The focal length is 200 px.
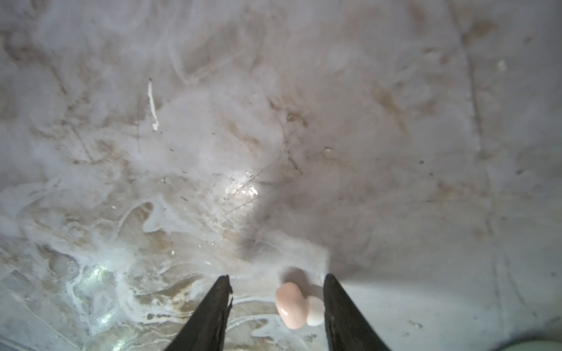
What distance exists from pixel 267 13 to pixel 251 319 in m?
0.150

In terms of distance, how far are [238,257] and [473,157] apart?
0.107 m

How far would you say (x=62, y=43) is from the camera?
7.9 centimetres

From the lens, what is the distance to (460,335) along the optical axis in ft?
0.317

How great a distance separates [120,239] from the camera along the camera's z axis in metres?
0.120

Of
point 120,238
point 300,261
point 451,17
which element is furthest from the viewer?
point 120,238

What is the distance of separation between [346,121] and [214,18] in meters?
0.056

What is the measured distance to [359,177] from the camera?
0.077 metres

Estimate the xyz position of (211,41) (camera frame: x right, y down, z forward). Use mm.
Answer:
(-23, -44, 69)

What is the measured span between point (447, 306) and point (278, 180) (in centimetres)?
9.7

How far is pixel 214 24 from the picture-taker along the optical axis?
6.6 cm

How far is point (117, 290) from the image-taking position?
143 mm

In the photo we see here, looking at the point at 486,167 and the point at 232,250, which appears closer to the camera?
the point at 486,167

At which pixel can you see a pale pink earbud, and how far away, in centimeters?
(290, 305), 10.1 centimeters

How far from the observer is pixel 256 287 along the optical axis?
0.370 feet

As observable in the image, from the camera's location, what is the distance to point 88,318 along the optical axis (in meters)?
0.170

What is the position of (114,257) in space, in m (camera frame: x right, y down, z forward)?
(-0.107, 0.052, 0.128)

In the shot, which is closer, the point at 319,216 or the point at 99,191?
the point at 319,216
